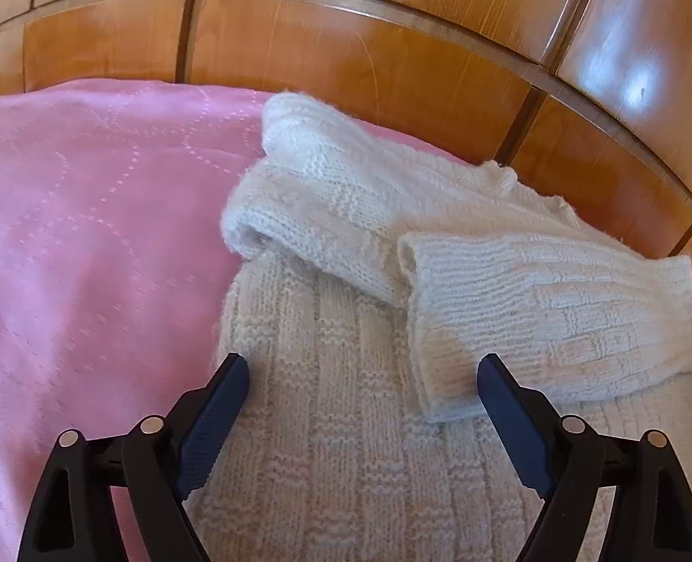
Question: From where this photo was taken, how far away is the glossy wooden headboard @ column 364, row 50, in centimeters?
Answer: 27.1cm

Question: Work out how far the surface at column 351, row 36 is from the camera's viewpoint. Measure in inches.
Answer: 10.3in

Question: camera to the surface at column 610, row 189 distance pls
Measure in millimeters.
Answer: 319mm

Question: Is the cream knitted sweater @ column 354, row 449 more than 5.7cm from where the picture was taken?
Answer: yep

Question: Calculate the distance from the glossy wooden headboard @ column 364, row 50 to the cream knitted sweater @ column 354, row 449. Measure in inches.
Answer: 13.2in

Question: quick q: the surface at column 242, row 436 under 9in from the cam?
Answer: yep

